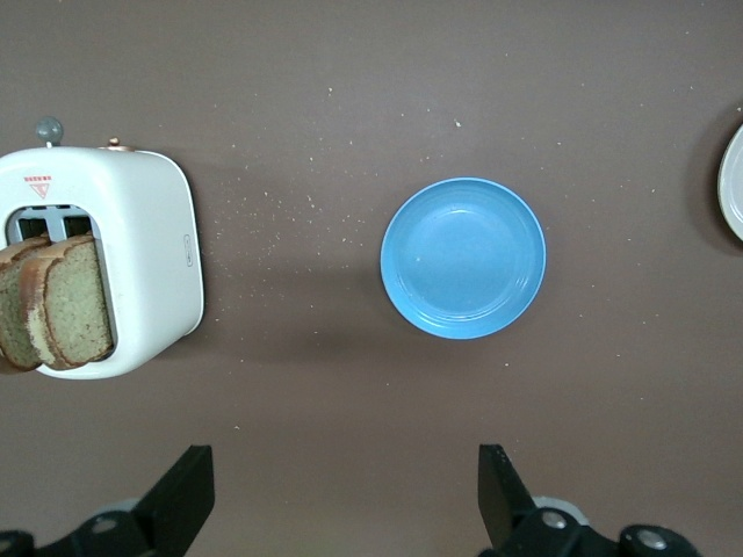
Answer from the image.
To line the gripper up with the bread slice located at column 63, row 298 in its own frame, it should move 24.8 cm to the left and 3.2 cm up.
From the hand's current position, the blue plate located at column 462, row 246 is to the right.
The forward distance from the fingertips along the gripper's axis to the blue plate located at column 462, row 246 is 39.9 cm.
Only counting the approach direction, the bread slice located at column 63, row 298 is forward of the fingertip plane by 20.7 cm.
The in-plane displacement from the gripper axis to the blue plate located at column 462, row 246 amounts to 11.7 cm to the right and 7.3 cm up.
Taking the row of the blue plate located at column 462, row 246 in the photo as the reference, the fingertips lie below it.
